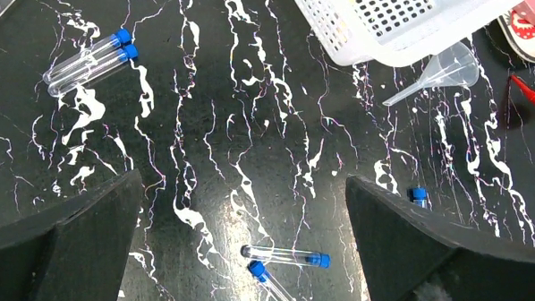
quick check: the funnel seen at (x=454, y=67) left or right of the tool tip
Right, that's it.
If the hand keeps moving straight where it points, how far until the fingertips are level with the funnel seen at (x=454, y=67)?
I'd say 9.2 in.
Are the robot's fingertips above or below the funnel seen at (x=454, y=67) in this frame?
In the frame, the robot's fingertips are below the funnel seen at (x=454, y=67).
